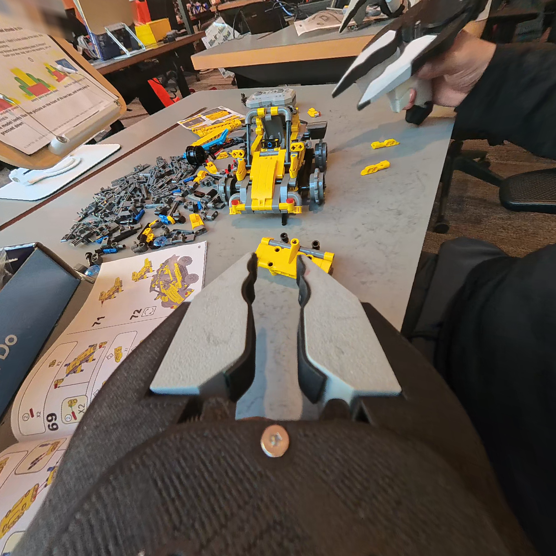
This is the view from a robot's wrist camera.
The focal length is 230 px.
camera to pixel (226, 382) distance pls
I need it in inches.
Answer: I'd say 2.6 in.
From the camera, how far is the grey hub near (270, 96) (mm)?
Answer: That's 493 mm.
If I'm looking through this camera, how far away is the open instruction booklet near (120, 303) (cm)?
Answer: It's about 23.3 cm away.
